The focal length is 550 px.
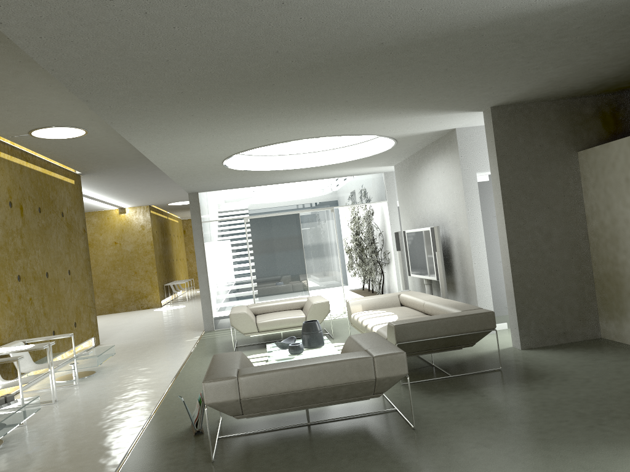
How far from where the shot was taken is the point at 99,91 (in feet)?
12.8

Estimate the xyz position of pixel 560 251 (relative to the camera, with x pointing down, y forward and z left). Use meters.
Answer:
(0.17, 6.07, -2.74)

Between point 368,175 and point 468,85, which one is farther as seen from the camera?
point 368,175

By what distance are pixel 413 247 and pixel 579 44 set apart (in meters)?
4.97

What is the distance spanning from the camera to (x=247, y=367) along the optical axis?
4422 millimetres

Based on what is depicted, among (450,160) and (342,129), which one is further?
(450,160)

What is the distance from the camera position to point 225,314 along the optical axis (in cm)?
1060

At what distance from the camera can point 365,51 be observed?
3.75 m

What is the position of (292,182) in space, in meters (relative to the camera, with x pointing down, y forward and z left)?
(-1.05, 10.81, 0.45)

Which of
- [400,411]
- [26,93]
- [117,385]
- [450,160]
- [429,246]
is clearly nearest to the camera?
[400,411]

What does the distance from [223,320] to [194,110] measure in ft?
21.4

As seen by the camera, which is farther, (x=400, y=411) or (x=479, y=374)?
(x=479, y=374)

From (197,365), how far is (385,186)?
18.0 ft

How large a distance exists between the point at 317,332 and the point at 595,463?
3.72 meters

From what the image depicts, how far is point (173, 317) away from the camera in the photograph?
45.6 ft

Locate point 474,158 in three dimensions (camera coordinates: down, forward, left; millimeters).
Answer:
(-1003, 7084, -2073)

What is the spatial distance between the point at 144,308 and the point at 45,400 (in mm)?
11249

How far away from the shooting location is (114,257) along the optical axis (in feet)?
56.8

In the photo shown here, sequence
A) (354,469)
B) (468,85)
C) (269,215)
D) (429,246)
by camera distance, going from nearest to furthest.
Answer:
(354,469) → (468,85) → (429,246) → (269,215)

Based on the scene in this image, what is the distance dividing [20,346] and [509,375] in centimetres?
534

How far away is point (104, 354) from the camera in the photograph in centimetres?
751

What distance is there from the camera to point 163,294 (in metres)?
18.2

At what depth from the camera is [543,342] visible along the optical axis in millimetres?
6024
